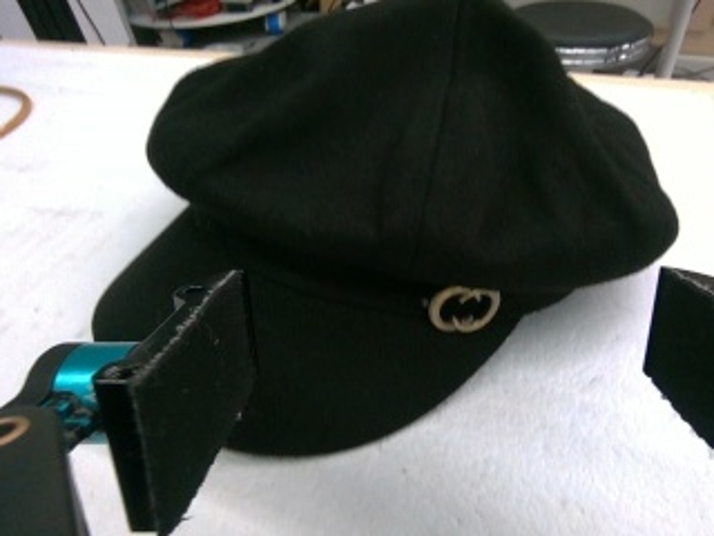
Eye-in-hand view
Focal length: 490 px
[request] Along the viewing direction, how far away is point <447, 380>? Use cm. Answer in JSON.
[reply] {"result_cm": 16.8}
[request] Let me know the depth of point <570, 206>. Use cm. Answer in JSON.
[reply] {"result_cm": 14.7}
[request] From the camera's point of view, is point <222, 27> more than 400 cm away? Answer in JSON.
[reply] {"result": false}
[request] What's the z-distance of point <177, 152> from the camera? Use cm. Answer in JSON.
[reply] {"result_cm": 18.1}
[request] In the actual world, point <222, 27> is how far from point <447, 380>? Use cm. Answer in JSON.
[reply] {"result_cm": 314.2}
[request] From this vantage point, how far off is point <302, 52>? Use cm. Answer in JSON.
[reply] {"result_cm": 18.0}
[request] Which would the camera see as farther away: point <552, 322> or point <155, 443>? Answer in JSON.
[reply] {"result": "point <552, 322>"}
[request] How far do you reckon point <570, 206> is from point <155, 443>? Use cm. Answer in JSON.
[reply] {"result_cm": 13.1}
